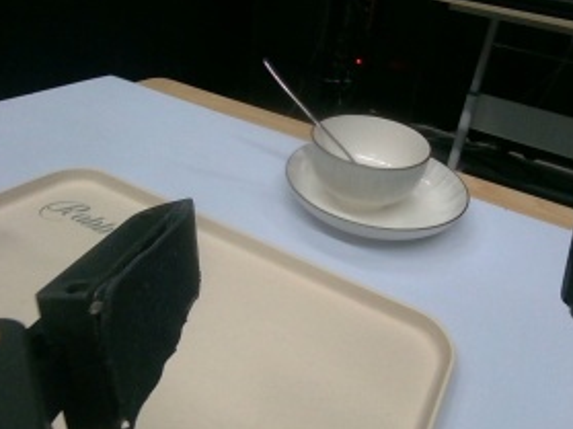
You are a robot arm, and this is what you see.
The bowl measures 0.11 metres across.
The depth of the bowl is 0.38 metres.
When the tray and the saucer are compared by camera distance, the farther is the saucer.
